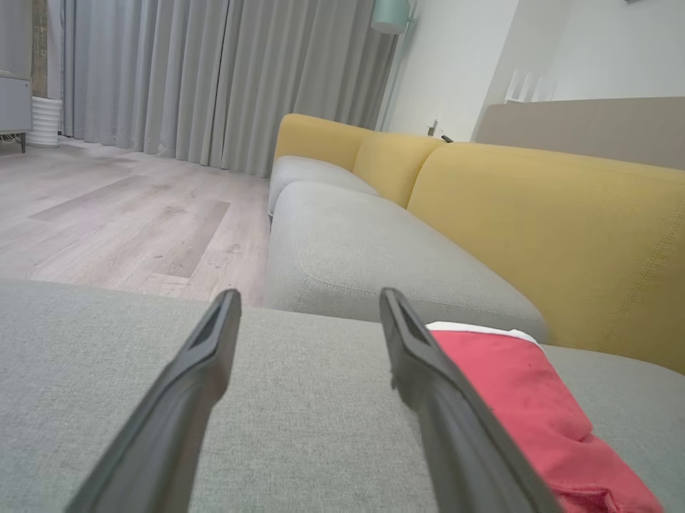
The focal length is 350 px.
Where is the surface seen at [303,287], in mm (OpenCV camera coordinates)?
(-71, 56, 630)

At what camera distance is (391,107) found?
3.263m

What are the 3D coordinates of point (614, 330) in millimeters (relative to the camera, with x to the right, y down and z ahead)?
(521, 142, 701)

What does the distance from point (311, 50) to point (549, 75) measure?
223.7cm

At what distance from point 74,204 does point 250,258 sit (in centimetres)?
92.0

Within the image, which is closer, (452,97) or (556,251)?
(556,251)

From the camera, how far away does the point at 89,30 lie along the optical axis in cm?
285.9

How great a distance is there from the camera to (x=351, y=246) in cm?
76.6

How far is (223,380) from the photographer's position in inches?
3.11

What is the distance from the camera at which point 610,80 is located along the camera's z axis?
148.5 centimetres

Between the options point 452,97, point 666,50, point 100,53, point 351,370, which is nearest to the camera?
point 351,370

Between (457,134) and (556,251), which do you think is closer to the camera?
(556,251)

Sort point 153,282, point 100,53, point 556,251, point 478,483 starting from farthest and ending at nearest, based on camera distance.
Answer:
1. point 100,53
2. point 153,282
3. point 556,251
4. point 478,483

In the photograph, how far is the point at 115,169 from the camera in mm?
2357

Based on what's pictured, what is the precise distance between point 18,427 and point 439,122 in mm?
2410

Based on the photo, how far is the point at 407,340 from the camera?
83mm

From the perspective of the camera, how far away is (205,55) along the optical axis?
10.264 feet

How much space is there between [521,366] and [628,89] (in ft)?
5.325

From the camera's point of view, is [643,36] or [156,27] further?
[156,27]

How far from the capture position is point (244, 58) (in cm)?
320.5

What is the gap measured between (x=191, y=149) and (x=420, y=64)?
2.193 m

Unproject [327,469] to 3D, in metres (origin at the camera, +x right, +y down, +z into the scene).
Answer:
(-0.009, 0.135, 0.213)

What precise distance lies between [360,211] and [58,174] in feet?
6.365
